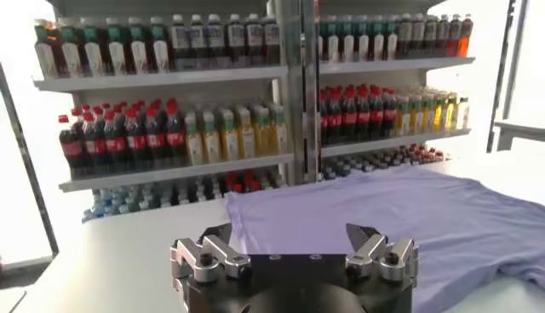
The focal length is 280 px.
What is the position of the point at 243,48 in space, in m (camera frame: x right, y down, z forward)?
(-0.116, -0.441, 1.102)

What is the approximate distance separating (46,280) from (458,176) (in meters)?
0.848

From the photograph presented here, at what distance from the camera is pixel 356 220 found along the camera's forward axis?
0.517 meters

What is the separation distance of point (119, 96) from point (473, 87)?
6.085 ft

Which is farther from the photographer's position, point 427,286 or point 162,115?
point 162,115

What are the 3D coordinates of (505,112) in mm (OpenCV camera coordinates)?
(2135, -445, 2551)

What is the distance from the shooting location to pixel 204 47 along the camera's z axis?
1059 mm

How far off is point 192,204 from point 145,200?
65.1cm

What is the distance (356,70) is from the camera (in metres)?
1.207

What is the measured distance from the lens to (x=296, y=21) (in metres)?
1.025

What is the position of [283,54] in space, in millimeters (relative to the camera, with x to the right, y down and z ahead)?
(43, -434, 1136)

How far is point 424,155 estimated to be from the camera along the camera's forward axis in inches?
57.76

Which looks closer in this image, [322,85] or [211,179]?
[211,179]

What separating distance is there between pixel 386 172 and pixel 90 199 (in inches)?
51.05

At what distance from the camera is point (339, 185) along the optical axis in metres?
0.664

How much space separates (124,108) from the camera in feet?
3.762

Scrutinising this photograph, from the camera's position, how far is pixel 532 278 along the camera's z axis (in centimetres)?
35.7

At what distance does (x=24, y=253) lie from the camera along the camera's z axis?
1.614 meters

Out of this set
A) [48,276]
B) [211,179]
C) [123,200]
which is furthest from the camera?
[211,179]

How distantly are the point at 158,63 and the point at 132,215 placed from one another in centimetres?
66.1

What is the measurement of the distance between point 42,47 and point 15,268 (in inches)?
55.84

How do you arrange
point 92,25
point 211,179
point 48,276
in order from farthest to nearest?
point 211,179 → point 92,25 → point 48,276
